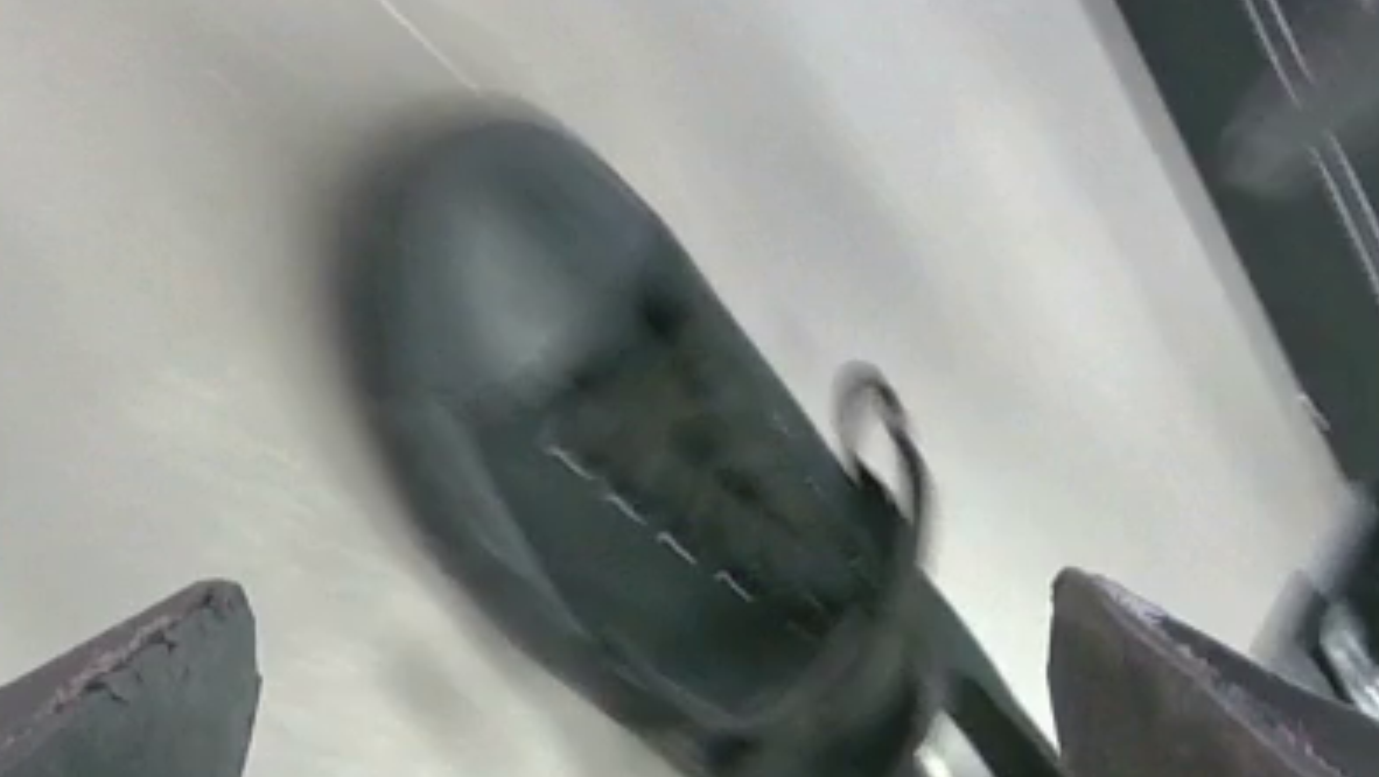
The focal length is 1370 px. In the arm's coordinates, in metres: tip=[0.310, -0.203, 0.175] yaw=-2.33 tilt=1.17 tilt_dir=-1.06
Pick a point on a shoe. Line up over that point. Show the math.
Shoe: pixel (614, 477)
Spot straight below the gripper: (211, 663)
Error right in the image: about 0.070 m
Error up in the image: about 0.039 m
Image right, in the arm's axes = (cos(yaw), sin(yaw)) = (cos(-2.33), sin(-2.33)) = (-0.688, -0.725)
Image up, in the arm's axes = (-sin(yaw), cos(yaw)) = (0.725, -0.688)
Move = error right * image right + error up * image up = 0.070 * (-0.688, -0.725) + 0.039 * (0.725, -0.688) = (-0.020, -0.078) m
Goal = tip + move = (0.310, -0.203) + (-0.020, -0.078) = (0.290, -0.281) m
Distance to move = sqrt((-0.020)^2 + (-0.078)^2) = 0.081 m
Lined up before moving (within 0.02 m)? 0.081 >= 0.02, so no
